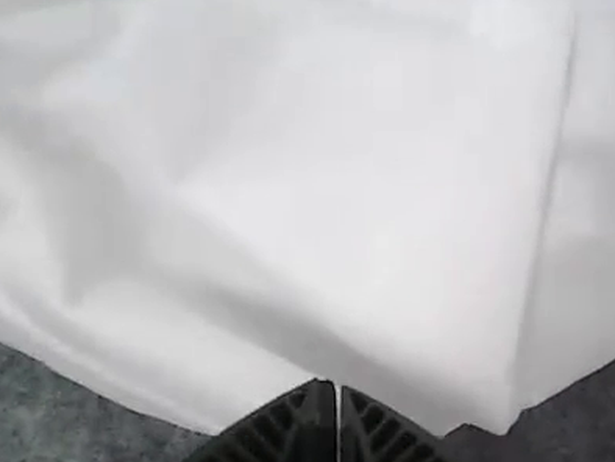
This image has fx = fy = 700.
The distance from the camera to the surface at [294, 325] comes out to 0.14 metres.
The surface at [286, 19] lies at roughly 0.15 metres from the camera.
The camera sees the surface at [372, 66] at a depth of 0.15 metres.
The estimated depth of the surface at [361, 36] from the camera is 0.15 metres.
Relative to the camera, the surface at [172, 78] sits at a depth of 0.15 metres.
Along the camera's viewing axis, the surface at [420, 238] is 0.14 metres out.
Seen from the camera, the surface at [375, 97] lies at a depth of 0.15 metres.
